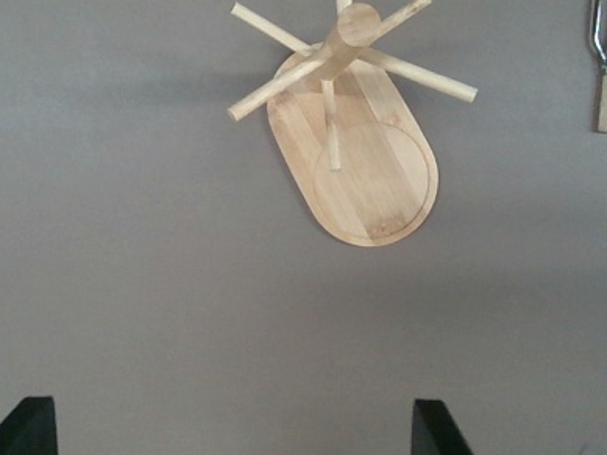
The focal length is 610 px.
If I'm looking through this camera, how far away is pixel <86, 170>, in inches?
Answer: about 24.1 inches
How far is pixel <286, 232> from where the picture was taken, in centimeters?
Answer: about 63.6 centimeters
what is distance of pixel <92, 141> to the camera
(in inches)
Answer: about 23.9 inches
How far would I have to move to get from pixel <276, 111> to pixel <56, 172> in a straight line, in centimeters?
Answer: about 23.5 centimeters
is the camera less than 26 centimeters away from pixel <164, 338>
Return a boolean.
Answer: false
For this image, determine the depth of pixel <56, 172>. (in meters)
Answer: about 0.609 meters
